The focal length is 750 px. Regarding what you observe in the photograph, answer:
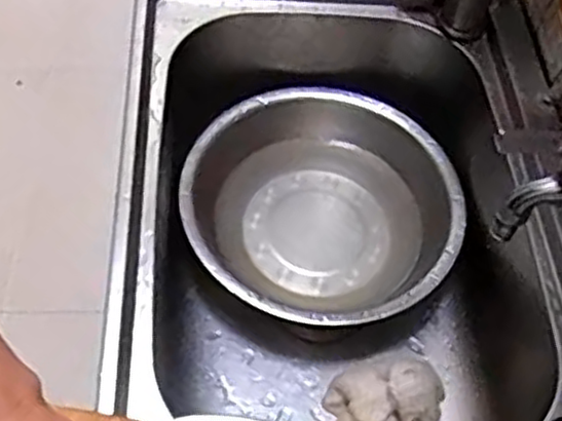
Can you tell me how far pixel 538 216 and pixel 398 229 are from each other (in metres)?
0.202

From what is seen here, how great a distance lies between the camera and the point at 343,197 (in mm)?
817

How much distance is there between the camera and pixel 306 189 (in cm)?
82.2

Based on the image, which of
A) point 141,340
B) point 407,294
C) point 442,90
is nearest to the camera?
point 141,340

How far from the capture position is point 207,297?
76.8 centimetres

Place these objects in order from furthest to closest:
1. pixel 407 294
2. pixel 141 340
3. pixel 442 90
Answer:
pixel 442 90
pixel 407 294
pixel 141 340

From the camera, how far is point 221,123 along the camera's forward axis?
78.4cm

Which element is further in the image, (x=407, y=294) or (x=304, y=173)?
(x=304, y=173)

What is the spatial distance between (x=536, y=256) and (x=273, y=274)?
27.4 centimetres

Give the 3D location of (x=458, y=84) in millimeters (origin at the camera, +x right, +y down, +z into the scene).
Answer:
(185, -131, 772)

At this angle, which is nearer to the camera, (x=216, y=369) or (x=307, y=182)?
(x=216, y=369)

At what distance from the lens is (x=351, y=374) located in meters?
0.697

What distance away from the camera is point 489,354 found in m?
0.725

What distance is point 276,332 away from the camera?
0.755 metres

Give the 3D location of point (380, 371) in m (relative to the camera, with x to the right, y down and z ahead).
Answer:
(0.091, 0.146, 0.684)

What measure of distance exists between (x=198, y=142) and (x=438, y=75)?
0.261 metres

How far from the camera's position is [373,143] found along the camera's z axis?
32.64 inches

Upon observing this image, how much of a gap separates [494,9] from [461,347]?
35.7 cm

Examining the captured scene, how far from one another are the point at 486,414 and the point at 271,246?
0.267 m

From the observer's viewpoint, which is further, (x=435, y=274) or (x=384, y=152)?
(x=384, y=152)

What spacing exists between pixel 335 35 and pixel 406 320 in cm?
31.3

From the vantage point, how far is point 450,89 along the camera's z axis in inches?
30.87

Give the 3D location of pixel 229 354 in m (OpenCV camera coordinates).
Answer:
(-0.048, 0.138, 0.725)
